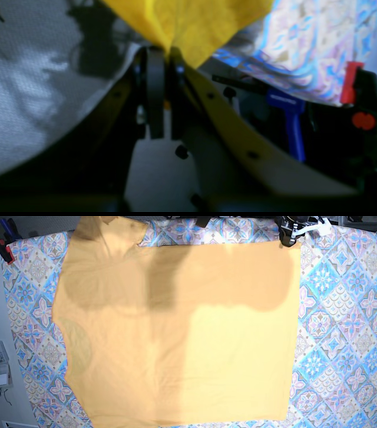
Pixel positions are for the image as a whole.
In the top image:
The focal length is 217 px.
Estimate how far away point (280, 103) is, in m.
0.36
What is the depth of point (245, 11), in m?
0.13
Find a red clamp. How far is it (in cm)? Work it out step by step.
Location: (349, 82)
Edges: (348, 103), (355, 61)
Apparent size = √((355 - 348)² + (103 - 61)²) = 43 px
Actual size ≈ 5.5 cm
Distance from the camera = focal length × actual size / apparent size = 217 × 5.5 / 43 = 27.8 cm
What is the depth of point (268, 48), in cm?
17.9
